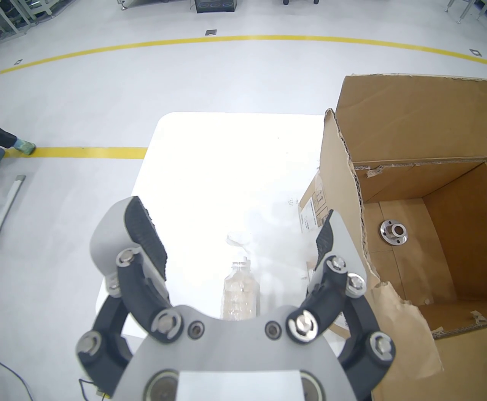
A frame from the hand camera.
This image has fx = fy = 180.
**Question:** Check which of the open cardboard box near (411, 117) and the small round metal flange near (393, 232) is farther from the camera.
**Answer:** Farther: the small round metal flange

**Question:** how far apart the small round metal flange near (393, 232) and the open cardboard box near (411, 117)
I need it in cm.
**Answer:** Somewhere around 24.7 cm.

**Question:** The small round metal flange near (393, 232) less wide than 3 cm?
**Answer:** No

